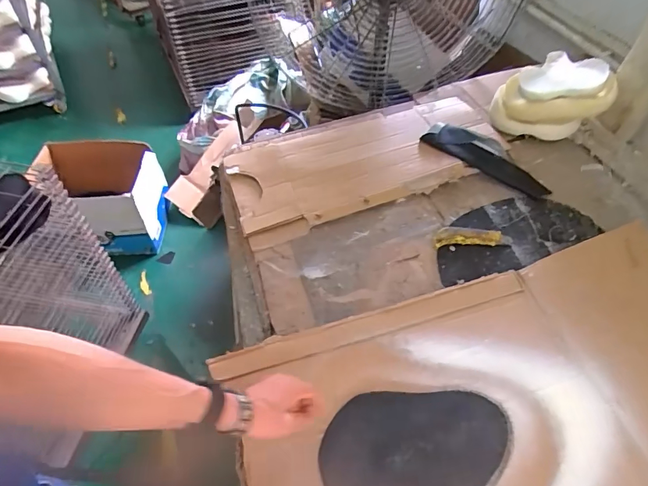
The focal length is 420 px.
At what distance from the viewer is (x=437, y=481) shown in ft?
1.870

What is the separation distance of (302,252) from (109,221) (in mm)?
1131

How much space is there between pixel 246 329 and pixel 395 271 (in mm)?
293

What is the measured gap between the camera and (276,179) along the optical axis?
922mm

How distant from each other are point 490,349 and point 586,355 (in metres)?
0.148

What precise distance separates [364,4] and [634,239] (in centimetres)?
80.1

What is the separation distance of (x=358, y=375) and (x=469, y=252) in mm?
321

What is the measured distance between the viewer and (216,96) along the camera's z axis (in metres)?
2.067

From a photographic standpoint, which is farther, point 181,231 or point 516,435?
point 181,231

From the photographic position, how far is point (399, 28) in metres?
1.071

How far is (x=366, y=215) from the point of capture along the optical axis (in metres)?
0.854

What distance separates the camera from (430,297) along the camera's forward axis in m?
0.730

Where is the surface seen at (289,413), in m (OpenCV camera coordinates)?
(-0.043, 0.214, 0.526)

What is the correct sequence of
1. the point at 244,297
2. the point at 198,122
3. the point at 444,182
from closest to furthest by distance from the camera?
1. the point at 244,297
2. the point at 444,182
3. the point at 198,122

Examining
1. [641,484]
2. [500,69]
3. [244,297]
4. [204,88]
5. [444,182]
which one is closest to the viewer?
[641,484]

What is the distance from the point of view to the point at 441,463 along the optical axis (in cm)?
58.3

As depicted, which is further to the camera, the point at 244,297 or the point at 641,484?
the point at 244,297

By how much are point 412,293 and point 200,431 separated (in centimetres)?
91.5

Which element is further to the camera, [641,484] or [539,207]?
[539,207]

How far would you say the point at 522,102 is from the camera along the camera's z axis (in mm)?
921

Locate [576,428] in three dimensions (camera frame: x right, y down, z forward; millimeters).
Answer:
(362, 265, 600)

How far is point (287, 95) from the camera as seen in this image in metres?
2.058

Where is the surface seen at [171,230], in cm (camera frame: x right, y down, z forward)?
(-70.0, -5.7, 192.4)
